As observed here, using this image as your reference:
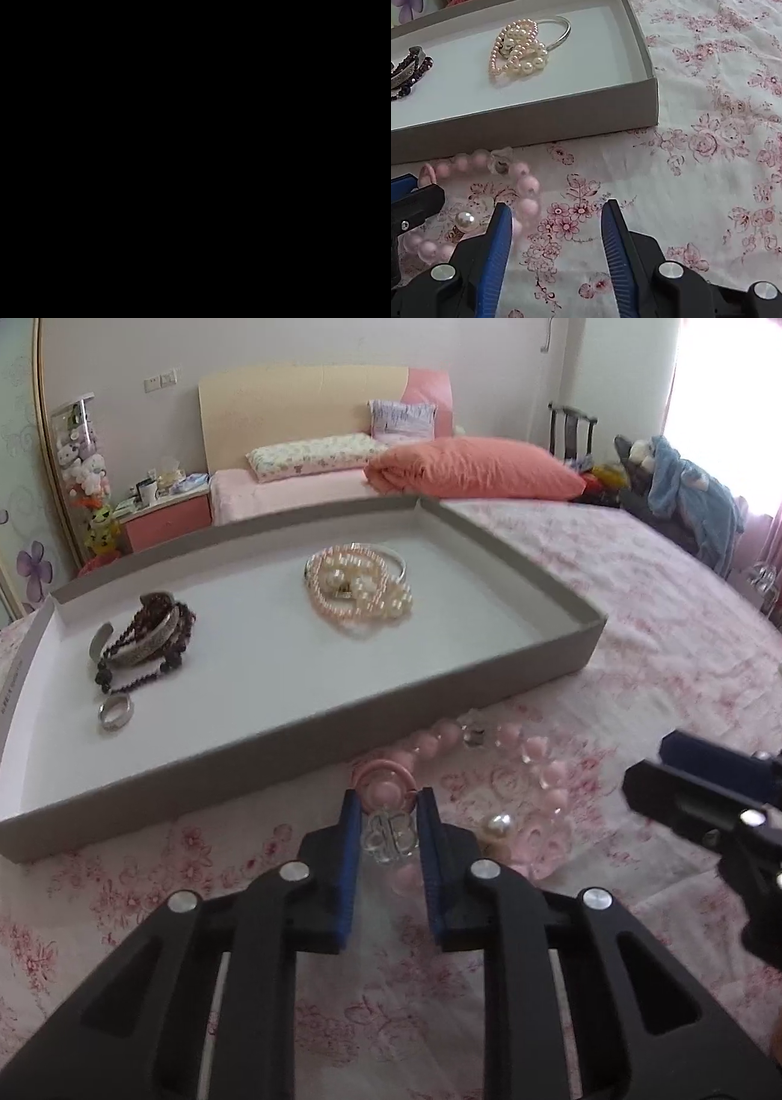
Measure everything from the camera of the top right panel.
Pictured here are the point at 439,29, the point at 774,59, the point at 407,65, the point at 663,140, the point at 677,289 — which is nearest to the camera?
the point at 677,289

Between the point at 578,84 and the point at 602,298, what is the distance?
0.491 ft

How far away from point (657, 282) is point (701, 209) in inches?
3.17

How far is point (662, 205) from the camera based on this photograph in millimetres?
156

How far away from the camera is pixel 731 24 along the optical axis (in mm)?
247

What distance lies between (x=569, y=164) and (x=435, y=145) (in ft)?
0.289

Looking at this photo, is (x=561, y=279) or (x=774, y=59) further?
(x=774, y=59)

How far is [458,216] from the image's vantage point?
163mm

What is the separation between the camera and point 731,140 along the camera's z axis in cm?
17.2

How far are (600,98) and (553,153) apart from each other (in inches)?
1.79

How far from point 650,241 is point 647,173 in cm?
7.5

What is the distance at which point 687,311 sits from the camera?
66 millimetres

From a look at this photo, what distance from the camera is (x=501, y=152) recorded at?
19.4 centimetres

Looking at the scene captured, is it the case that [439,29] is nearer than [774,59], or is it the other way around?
[774,59]

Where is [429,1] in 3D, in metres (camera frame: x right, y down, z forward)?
(-1.022, -1.022, 1.743)

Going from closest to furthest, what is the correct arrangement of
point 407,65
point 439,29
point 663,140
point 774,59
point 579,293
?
point 579,293 → point 663,140 → point 774,59 → point 407,65 → point 439,29

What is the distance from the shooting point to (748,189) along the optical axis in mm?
150

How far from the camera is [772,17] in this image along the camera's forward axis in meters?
0.244

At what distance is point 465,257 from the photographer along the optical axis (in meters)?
0.087

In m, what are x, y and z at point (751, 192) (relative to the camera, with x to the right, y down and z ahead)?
(0.085, 0.018, 0.149)

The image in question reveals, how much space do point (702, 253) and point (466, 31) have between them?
0.320m

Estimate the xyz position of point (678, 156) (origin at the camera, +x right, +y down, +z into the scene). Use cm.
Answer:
(5.1, -0.1, 17.3)

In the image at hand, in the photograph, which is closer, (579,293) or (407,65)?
(579,293)
